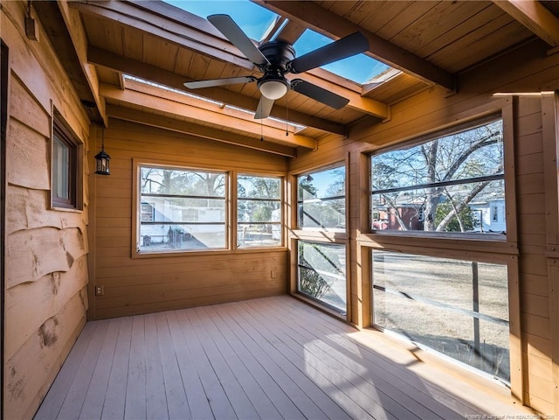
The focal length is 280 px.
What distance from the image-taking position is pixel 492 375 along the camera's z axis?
2.20 meters

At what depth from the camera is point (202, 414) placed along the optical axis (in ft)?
6.19

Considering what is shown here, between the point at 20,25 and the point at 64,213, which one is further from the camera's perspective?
the point at 64,213

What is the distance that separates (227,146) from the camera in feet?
14.5

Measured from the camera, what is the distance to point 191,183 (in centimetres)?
425

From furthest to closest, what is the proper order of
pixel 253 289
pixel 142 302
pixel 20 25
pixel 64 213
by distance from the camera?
pixel 253 289 → pixel 142 302 → pixel 64 213 → pixel 20 25

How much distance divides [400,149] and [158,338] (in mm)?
3342

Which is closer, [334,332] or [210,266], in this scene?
[334,332]

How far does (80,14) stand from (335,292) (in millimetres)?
3897

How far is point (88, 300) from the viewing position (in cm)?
352

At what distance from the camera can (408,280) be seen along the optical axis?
2.87 m

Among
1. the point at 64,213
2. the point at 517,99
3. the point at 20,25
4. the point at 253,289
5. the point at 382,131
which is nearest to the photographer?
the point at 20,25

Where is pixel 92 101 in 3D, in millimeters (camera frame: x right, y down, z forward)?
(-1972, -1145, 2928)

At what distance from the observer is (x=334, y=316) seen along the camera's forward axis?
12.3ft

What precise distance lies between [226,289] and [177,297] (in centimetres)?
72

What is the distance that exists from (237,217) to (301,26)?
3.11m

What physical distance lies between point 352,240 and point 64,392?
10.1ft

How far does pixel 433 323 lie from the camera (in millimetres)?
2637

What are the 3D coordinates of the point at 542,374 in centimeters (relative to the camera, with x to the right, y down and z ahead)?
(177, 110, 187)

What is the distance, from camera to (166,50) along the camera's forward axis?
234cm

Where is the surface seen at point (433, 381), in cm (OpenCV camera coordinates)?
(126, 140, 227)

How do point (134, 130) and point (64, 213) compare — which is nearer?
point (64, 213)

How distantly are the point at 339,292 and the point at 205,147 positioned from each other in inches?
114
